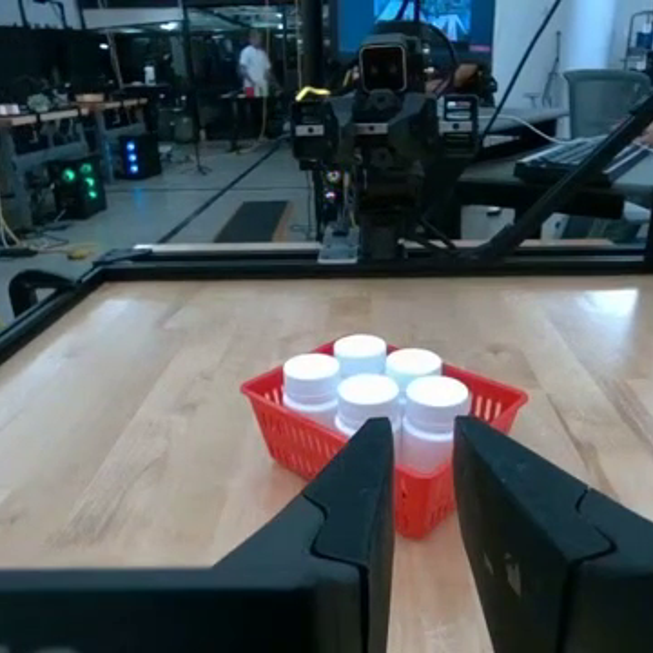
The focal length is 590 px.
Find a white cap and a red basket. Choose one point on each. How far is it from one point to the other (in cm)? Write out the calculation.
White cap: at (438, 392), depth ≈ 34.1 cm
Red basket: at (305, 443), depth ≈ 35.4 cm
Offset across the image ≈ 8.4 cm
Depth offset = 35.4 - 34.1 = 1.3 cm
Distance = √(offset across the image² + depth offset²) = √(8.4² + 1.3²) = 8.5 cm
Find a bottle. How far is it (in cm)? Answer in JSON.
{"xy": [312, 369], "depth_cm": 37.2}
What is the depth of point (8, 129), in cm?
358.0
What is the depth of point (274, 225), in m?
3.424
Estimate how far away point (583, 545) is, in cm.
6.1
